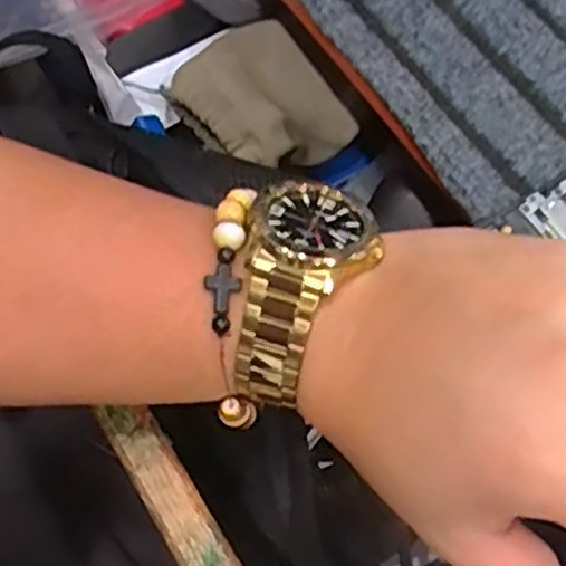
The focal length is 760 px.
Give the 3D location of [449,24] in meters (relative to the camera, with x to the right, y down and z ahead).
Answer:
(0.079, -0.122, 0.357)

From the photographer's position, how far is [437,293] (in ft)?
0.711

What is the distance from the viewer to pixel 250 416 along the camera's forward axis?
0.264m

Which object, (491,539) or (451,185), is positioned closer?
(491,539)

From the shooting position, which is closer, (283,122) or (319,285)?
(319,285)

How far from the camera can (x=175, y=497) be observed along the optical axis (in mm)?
267

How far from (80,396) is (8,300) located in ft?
0.133

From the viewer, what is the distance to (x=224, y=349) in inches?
9.26

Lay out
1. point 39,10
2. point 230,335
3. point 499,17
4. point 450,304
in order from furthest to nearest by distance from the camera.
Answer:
point 39,10, point 499,17, point 230,335, point 450,304

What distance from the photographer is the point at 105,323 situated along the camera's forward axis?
231 millimetres

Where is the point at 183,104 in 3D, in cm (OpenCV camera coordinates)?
(-5.7, -10.2, 43.2)

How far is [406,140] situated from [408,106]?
0.017m

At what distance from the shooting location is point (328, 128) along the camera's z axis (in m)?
0.426

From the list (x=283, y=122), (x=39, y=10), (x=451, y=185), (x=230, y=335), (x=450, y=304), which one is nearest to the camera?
(x=450, y=304)

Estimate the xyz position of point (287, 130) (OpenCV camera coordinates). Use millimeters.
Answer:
(2, -85, 420)

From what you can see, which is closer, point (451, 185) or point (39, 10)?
point (451, 185)

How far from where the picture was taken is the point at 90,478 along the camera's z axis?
1.446 ft

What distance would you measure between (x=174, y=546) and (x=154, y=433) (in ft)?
0.133

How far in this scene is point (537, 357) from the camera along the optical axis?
19.2cm

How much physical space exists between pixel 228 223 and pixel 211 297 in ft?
0.078

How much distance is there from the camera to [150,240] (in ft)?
0.777

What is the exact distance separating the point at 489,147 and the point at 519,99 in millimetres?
31
